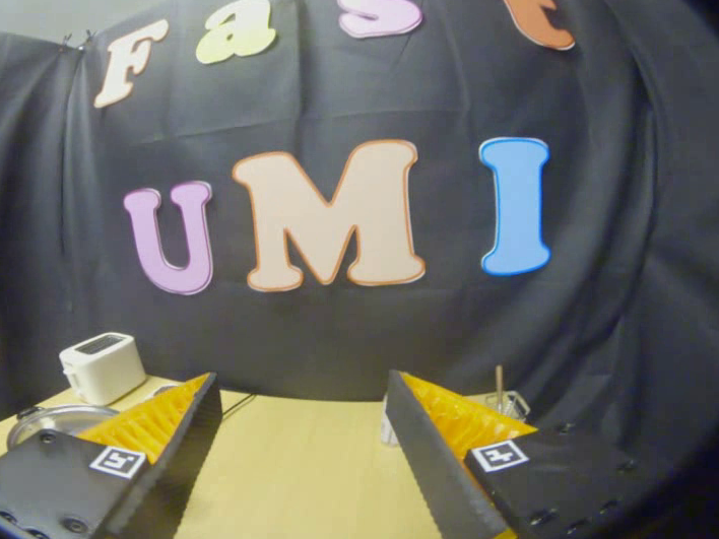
the surface at [261, 361] / the toaster at [102, 365] distance (centimetres): 41.0
the surface at [429, 283] / the surface at [238, 384] distance (centimetres): 55.6
the surface at [354, 225] / the surface at [496, 158] distance (centimetres): 31.7
